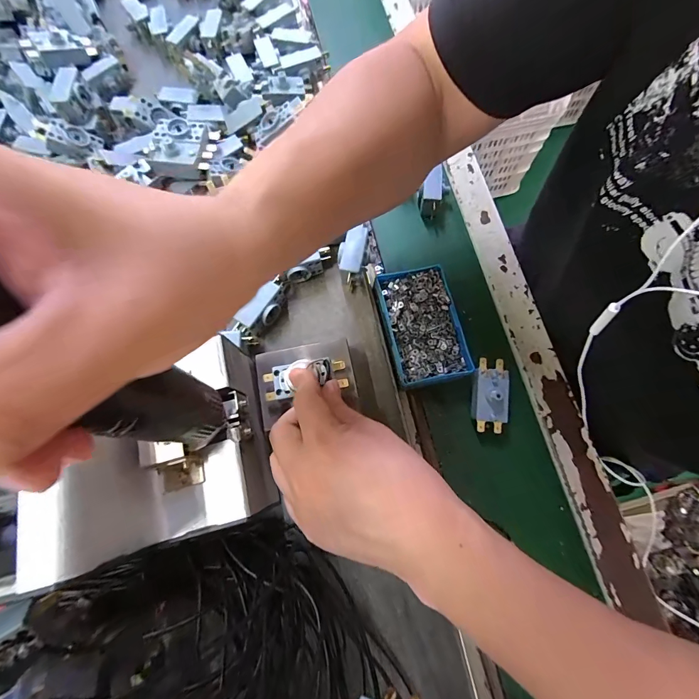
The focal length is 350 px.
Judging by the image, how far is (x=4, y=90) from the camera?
39.3 centimetres

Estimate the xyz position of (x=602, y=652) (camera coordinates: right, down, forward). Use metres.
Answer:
(0.124, 0.149, 0.173)

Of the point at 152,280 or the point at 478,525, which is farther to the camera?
the point at 478,525

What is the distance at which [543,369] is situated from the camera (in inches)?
13.33

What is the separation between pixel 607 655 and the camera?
0.566ft

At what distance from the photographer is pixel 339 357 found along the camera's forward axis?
29.9 cm

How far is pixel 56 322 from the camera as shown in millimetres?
74

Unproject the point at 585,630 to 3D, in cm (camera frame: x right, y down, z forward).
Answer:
(11.9, 14.2, 17.7)

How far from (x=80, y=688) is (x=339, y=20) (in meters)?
0.757

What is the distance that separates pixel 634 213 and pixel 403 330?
192 mm

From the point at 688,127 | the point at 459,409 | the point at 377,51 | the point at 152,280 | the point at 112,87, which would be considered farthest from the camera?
the point at 112,87

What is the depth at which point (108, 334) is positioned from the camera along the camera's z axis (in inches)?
3.10

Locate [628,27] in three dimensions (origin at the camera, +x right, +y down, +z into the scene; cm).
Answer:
(16.7, -19.2, 21.0)

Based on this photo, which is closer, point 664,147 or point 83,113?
point 664,147

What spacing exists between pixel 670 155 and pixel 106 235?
28.6 cm

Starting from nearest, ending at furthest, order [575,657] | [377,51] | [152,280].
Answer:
[152,280] → [575,657] → [377,51]

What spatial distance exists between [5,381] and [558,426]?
1.214 ft

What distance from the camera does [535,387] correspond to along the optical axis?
331 mm

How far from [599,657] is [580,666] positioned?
1.2 centimetres

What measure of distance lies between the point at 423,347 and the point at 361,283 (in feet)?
0.288

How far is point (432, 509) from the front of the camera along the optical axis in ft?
0.598

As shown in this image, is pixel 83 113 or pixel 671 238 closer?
pixel 671 238

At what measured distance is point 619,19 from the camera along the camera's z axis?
209 millimetres
